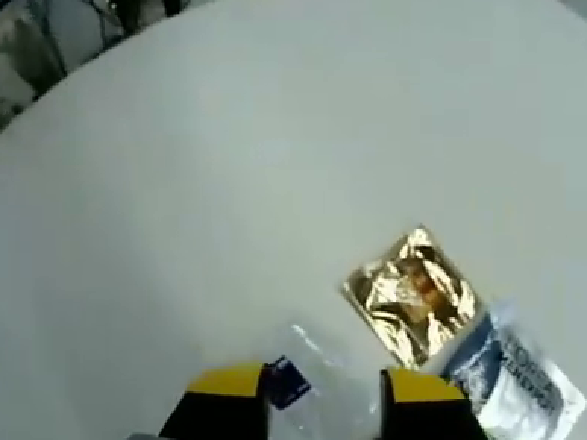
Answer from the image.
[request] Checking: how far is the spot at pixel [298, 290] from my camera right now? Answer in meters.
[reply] 0.169 m.
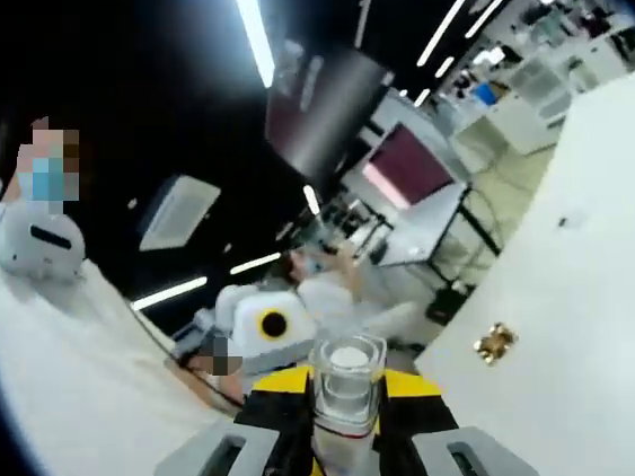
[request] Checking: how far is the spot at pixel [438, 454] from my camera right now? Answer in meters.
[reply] 0.038 m.
